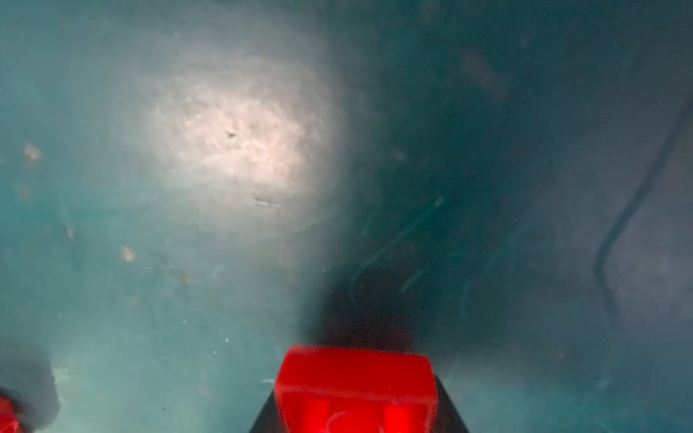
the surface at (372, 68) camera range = 6 centimeters
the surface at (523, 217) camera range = 8 centimeters
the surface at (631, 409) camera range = 10 centimeters
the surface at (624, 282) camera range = 8 centimeters
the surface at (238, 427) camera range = 13 centimeters
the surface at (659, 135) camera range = 6 centimeters
